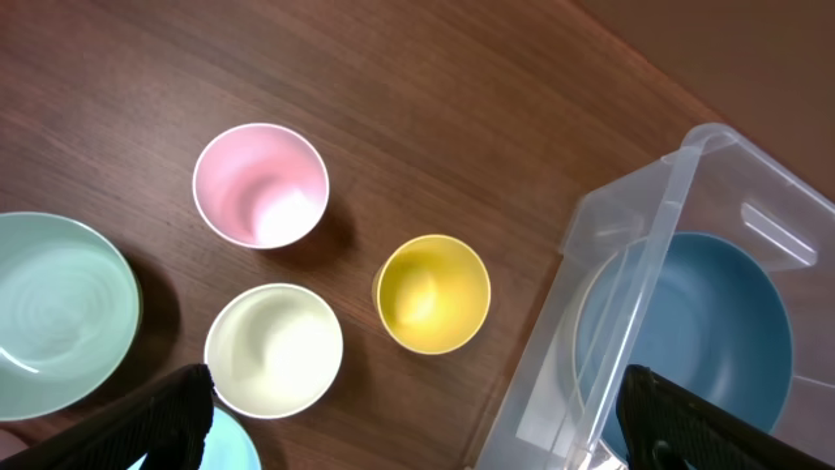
Measure the sideways offset of the container at (x=718, y=189) from the jaws. Give it in centimetres. Just the number. Use signs: + is left. Answer: -23.5
Which way, and how far, should the hand shift sideways to be centered on the green bowl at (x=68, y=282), in centimetres? Just the number. Count left as positive. Answer: 24.2
What lateral offset separates the pink cup from the gripper's fingertips, in centimetres? Just the number. Positive means left. Answer: 12.3
Given the gripper's current pointing direction, how far ahead of the fingertips is the container at (x=718, y=189), in centimetres? Just the number. Answer: 24.0
